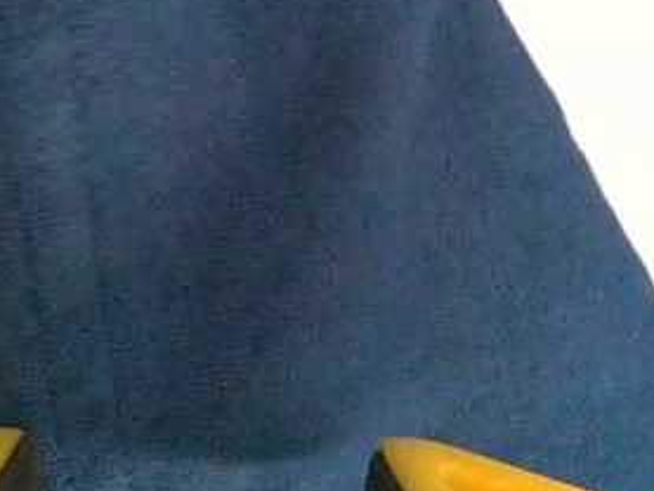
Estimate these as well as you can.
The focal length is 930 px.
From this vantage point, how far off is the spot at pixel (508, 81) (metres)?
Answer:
Its depth is about 0.111 m.
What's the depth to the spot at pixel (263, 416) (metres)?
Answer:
About 0.101 m.
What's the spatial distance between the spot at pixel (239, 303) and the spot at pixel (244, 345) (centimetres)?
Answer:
Somewhere around 0.5 cm.
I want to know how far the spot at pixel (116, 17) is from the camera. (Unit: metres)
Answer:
Its depth is about 0.085 m.
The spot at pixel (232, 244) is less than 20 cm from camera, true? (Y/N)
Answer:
Y
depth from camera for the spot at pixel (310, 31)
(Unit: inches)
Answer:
I'd estimate 3.8 in.
